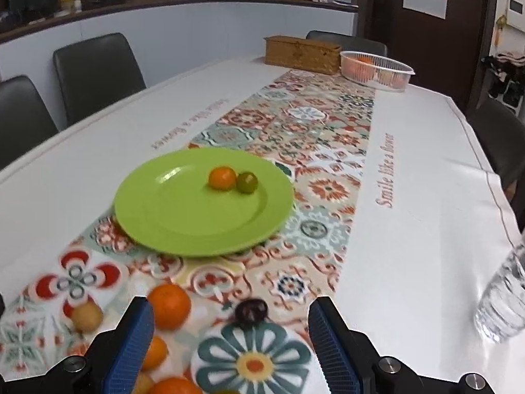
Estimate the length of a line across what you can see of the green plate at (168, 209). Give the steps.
Real size ≈ 21.6 cm
Opposite edges: (114, 202), (292, 202)
Size in pixels = 292 - 114 = 178 px
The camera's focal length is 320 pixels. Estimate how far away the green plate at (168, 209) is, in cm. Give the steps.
Depth = focal length · real size / size in pixels = 320 · 21.6 / 178 = 38.8 cm
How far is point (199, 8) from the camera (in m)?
1.602
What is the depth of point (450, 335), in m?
0.240
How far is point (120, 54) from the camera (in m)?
1.120
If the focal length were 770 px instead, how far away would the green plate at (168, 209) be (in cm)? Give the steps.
Depth = focal length · real size / size in pixels = 770 · 21.6 / 178 = 93.4 cm
